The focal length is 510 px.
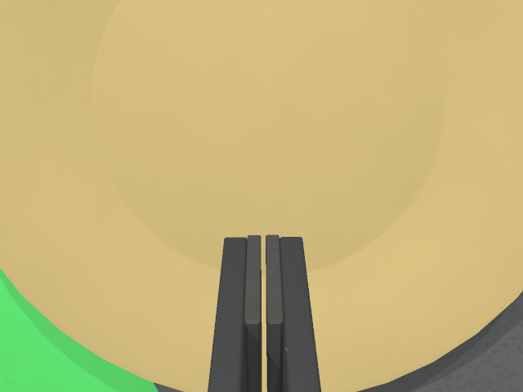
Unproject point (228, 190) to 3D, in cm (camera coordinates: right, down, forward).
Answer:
(-1.5, -0.3, 22.7)

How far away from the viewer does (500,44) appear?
0.653 ft

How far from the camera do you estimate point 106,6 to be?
20.4 cm

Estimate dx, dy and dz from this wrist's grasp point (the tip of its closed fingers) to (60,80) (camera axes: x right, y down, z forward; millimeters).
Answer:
(-84, -63, 113)

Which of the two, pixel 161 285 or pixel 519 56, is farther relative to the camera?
pixel 161 285

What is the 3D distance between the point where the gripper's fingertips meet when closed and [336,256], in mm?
143

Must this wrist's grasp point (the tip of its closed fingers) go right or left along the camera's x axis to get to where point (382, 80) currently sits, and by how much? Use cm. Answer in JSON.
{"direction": "right", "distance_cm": 5.0}

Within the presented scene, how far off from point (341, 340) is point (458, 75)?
0.419 feet

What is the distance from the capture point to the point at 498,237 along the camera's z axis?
8.55 inches

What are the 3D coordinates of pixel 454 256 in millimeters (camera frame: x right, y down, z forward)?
(86, 27, 224)

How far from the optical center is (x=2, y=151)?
211 mm

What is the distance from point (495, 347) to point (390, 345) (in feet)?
0.204

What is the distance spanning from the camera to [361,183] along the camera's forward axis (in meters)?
0.225

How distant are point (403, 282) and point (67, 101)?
168mm

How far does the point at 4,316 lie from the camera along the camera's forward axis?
257 mm

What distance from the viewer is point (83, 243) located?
0.228 metres

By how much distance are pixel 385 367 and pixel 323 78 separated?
13.3 cm

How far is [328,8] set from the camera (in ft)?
0.666

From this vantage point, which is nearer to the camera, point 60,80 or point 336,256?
point 60,80

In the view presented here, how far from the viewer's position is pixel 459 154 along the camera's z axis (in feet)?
0.712

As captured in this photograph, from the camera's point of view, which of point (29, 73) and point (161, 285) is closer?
point (29, 73)

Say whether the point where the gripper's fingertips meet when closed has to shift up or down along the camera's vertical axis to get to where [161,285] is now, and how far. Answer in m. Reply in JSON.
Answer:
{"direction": "down", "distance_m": 0.028}

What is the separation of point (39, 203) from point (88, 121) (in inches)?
1.63

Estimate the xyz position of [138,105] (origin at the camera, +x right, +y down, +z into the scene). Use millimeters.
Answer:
(-53, -39, 217)

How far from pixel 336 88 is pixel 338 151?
27 millimetres
